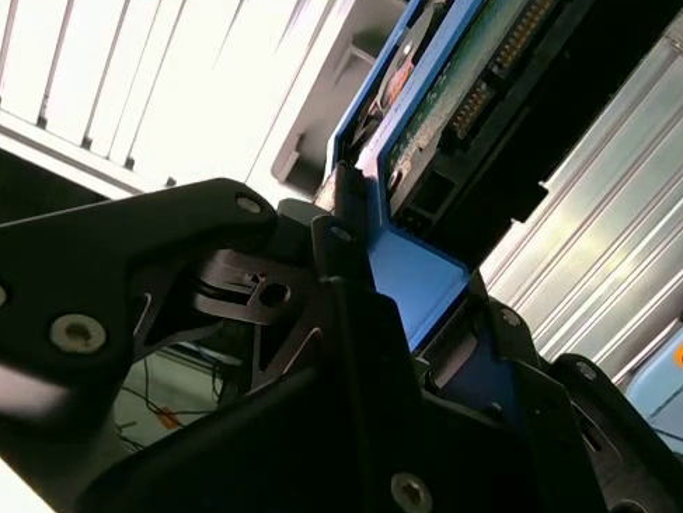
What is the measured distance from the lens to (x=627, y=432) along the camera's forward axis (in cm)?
10.7

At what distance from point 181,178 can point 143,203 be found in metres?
0.436

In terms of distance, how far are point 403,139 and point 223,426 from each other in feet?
0.350

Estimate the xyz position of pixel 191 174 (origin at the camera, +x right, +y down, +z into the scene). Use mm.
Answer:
(-136, -75, 511)

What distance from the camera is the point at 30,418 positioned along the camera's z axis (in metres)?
0.067

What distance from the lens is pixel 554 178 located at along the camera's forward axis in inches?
19.47

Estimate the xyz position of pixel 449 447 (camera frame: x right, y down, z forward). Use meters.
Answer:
(0.016, 0.029, 0.082)

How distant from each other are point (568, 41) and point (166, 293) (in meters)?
0.090

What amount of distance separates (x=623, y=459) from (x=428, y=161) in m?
0.073

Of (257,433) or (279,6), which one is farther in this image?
(279,6)

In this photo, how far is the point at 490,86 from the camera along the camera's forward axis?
0.117 metres

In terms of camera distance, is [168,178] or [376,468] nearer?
[376,468]

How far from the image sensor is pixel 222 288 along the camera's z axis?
0.107m

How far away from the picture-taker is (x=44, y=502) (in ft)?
0.206

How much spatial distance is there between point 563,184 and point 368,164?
1.259 feet

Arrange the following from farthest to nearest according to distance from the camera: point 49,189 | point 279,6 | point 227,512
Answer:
point 49,189 > point 279,6 > point 227,512

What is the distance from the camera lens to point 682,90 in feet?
1.480

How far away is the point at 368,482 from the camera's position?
0.066 meters

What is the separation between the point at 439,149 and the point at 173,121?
1.345 ft

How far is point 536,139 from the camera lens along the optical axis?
4.63 inches

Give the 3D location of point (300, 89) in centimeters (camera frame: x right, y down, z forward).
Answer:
(-3.4, -14.0, 46.6)

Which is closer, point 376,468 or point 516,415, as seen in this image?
point 376,468

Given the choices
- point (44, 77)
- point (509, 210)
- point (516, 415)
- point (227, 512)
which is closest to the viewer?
point (227, 512)
